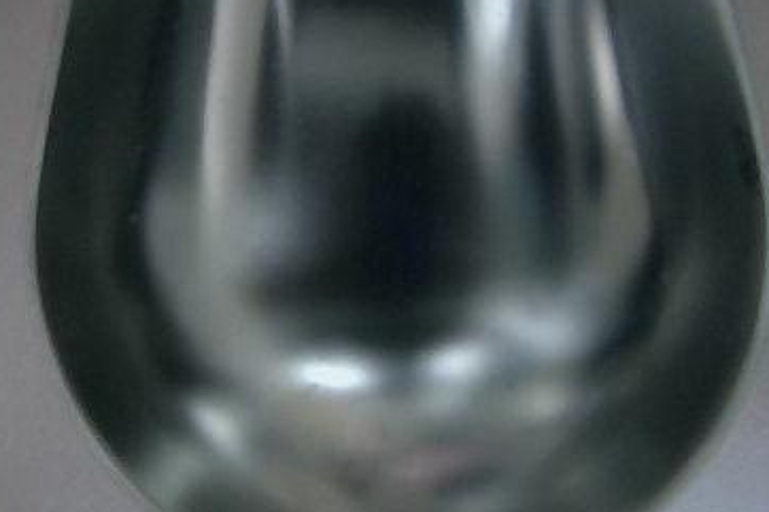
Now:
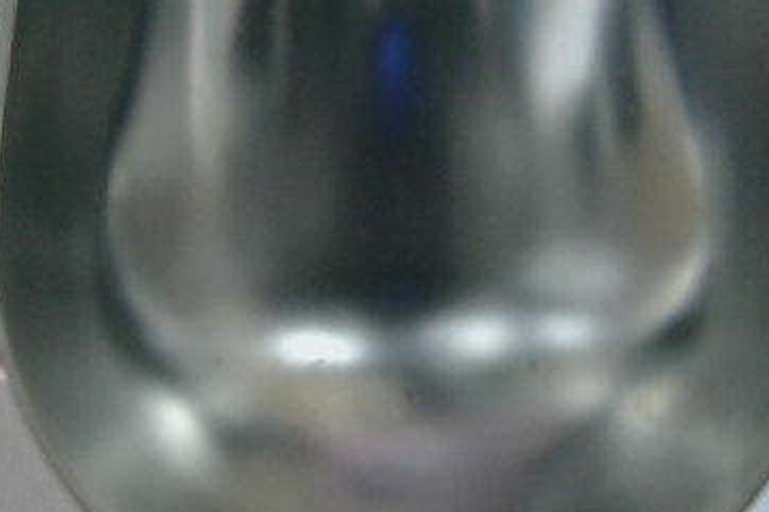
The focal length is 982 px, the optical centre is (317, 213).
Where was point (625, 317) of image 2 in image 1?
moved
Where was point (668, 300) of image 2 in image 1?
moved
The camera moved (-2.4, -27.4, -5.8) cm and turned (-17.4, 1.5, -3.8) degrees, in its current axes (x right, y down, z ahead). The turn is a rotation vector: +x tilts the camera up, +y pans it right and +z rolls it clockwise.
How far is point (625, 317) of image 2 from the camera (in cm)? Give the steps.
Match in image 1: it moved, so can't triangulate
Estimated depth: about 10.3 cm
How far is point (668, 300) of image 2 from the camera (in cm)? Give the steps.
Match in image 1: it moved, so can't triangulate
Estimated depth: about 10.4 cm
